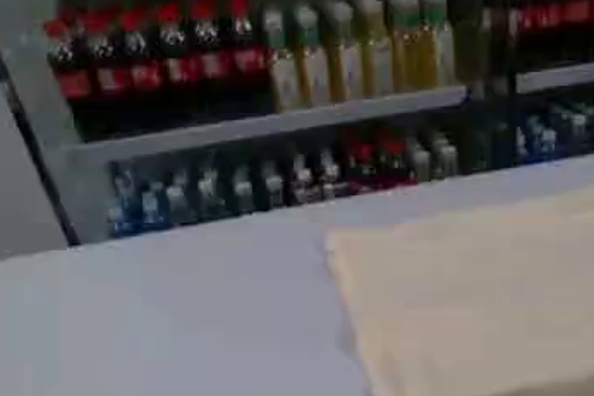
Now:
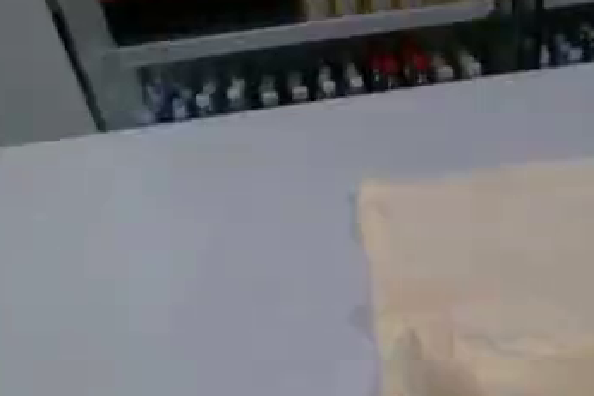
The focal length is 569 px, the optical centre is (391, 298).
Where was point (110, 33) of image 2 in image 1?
[77, 131]
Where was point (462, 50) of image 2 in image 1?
[436, 135]
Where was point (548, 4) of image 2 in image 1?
[521, 89]
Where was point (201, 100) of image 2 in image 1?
[172, 192]
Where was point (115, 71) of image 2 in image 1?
[82, 166]
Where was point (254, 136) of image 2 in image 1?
[226, 249]
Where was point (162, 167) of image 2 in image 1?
[120, 291]
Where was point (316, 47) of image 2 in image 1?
[291, 136]
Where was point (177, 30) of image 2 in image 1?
[147, 125]
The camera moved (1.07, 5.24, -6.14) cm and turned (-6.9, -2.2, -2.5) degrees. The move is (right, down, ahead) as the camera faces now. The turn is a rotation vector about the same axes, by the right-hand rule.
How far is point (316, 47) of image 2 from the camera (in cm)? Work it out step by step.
In image 1: (291, 136)
Lens distortion: small
Corrected for the turn = (291, 136) rotated by (6.9, 2.2, 2.5) degrees = (318, 56)
Disparity in y = 56 - 47 = 9 px, too small to triangulate
Depth by eye: about 149.7 cm
